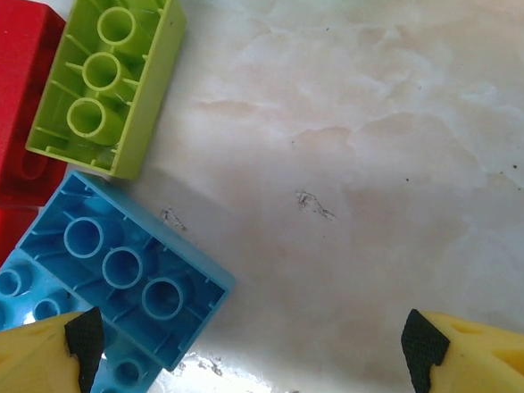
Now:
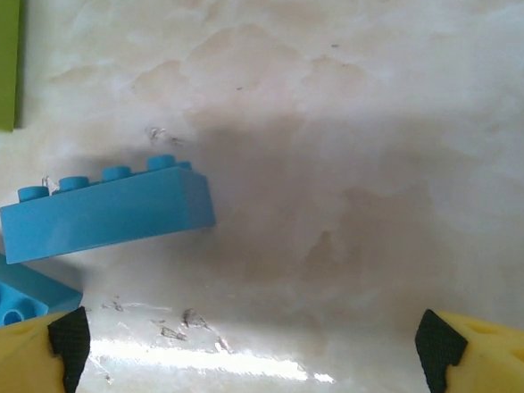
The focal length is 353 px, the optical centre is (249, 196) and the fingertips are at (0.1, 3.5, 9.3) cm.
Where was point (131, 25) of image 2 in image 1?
[306, 75]
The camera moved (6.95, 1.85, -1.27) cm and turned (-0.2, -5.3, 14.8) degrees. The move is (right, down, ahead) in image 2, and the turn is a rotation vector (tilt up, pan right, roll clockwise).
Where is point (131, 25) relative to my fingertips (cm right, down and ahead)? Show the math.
Same point in image 1: (306, 75)
Lens distortion: small
Without the rotation = (306, 75) rotated by (0.2, 5.3, -14.8) degrees = (306, 57)
Disparity in x = 306 - 131 = 175 px
Pixels from centre = 306 - 249 = 57 px
Depth = (focal length · move right - pixels from centre · move ahead) / disparity = (353 · 6.95 - 57 · (-1.27)) / 175 = (2453.35 - (-72.39)) / 175 = 2525.74 / 175 = 14.4 cm
Right of the camera ≈ -4.9 cm
Down from the camera ≈ -7.1 cm
From the fingertips = (right, down, depth) - fingertips = (-4.9, -7.1, 14.4) - (0.1, 3.5, 9.3) = (-5.0, -10.6, 5.1) cm
Would closing now pinch that exact spot? no
